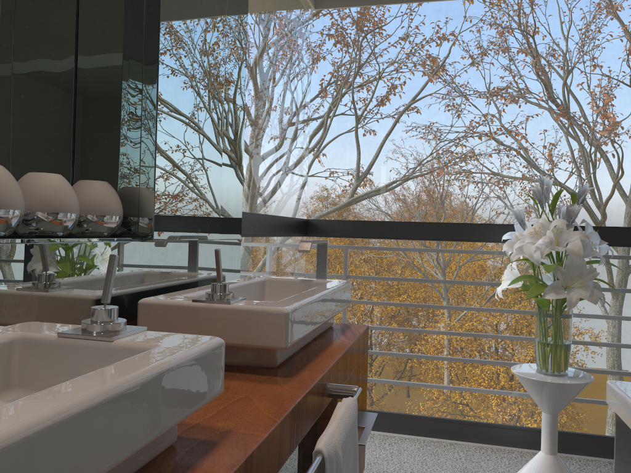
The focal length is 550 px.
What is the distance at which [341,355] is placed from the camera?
1382 mm

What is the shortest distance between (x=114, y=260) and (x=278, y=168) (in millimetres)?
3550

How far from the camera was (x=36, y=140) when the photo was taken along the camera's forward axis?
1.27 meters

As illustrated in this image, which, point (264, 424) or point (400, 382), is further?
point (400, 382)

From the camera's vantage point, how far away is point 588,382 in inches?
81.3

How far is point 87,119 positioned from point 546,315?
5.82 ft

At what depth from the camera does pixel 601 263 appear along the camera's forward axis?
2.12 metres

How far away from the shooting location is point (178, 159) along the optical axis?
1.45 metres

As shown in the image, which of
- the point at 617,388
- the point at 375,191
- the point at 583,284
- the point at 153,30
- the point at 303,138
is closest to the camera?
the point at 153,30

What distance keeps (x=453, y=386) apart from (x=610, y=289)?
6.73 ft

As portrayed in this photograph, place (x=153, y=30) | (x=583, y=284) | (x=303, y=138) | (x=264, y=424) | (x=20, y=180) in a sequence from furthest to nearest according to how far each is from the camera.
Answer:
1. (x=303, y=138)
2. (x=583, y=284)
3. (x=153, y=30)
4. (x=20, y=180)
5. (x=264, y=424)

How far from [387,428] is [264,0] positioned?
5.26m

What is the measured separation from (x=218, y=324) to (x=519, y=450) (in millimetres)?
2058

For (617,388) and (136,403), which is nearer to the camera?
(136,403)

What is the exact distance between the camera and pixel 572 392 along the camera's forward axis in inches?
81.7

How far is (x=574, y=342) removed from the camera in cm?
561

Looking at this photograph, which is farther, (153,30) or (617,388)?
(617,388)

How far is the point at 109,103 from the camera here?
4.50 ft

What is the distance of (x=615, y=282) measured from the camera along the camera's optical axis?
13844 millimetres

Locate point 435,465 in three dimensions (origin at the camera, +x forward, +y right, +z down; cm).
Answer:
(241, 53, 104)

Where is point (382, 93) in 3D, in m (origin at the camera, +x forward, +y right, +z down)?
(5.15, 0.64, -1.29)

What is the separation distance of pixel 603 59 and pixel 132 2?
401 cm

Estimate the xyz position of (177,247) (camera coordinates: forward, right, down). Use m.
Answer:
(1.50, -0.38, 0.05)
